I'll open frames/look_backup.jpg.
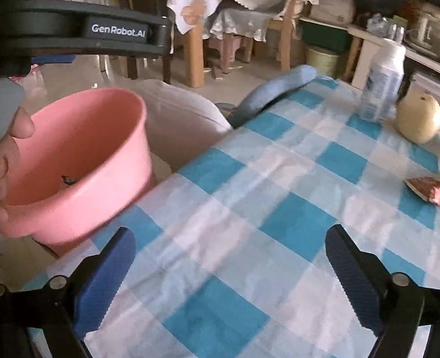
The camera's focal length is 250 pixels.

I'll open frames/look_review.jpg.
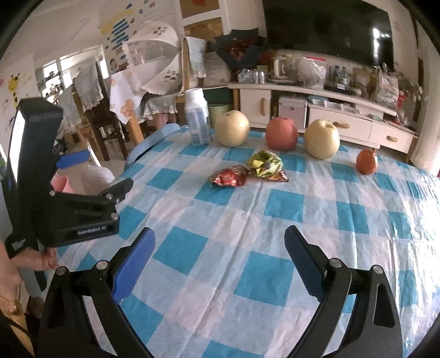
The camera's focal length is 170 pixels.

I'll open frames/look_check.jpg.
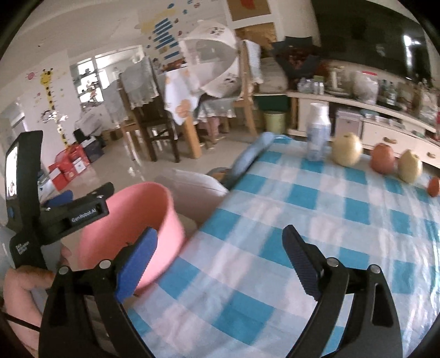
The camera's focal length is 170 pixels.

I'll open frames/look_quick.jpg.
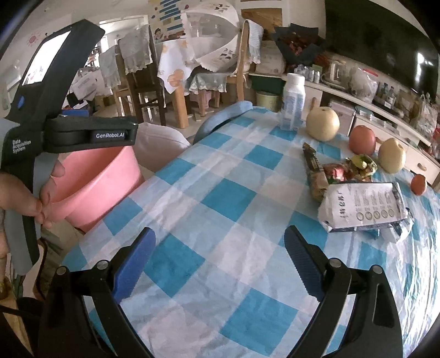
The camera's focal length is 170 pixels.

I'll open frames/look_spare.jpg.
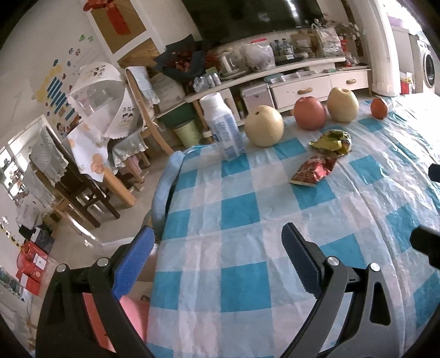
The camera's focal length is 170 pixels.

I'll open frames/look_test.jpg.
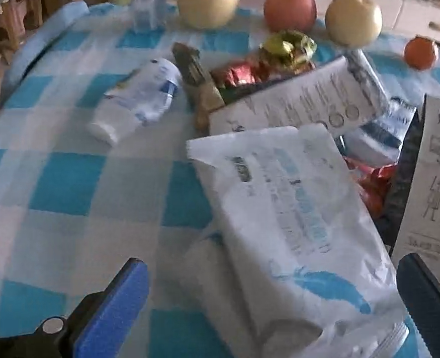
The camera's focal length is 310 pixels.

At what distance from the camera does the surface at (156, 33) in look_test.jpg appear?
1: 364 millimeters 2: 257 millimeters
1: 364 millimeters
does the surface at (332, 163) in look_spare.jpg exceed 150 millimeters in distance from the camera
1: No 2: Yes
2: Yes
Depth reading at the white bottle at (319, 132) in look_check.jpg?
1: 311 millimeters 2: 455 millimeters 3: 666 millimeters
1: 311 millimeters
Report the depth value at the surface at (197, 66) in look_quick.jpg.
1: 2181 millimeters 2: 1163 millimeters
2: 1163 millimeters
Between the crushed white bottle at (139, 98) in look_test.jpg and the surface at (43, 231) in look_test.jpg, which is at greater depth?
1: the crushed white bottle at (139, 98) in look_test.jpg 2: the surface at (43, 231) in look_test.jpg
1: the crushed white bottle at (139, 98) in look_test.jpg
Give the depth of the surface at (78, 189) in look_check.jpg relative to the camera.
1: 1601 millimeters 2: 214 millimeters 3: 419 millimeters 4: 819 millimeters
1: 1601 millimeters
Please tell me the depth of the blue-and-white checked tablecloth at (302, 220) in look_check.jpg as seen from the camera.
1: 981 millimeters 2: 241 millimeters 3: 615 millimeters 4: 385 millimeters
2: 241 millimeters
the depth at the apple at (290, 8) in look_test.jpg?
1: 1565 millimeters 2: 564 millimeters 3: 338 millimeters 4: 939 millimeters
3: 338 millimeters
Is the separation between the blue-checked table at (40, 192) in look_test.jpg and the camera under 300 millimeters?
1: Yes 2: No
1: Yes
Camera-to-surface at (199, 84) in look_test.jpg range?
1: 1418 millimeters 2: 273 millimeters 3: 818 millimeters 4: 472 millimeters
2: 273 millimeters
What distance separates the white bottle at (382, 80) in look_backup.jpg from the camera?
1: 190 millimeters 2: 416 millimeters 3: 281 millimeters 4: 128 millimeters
3: 281 millimeters
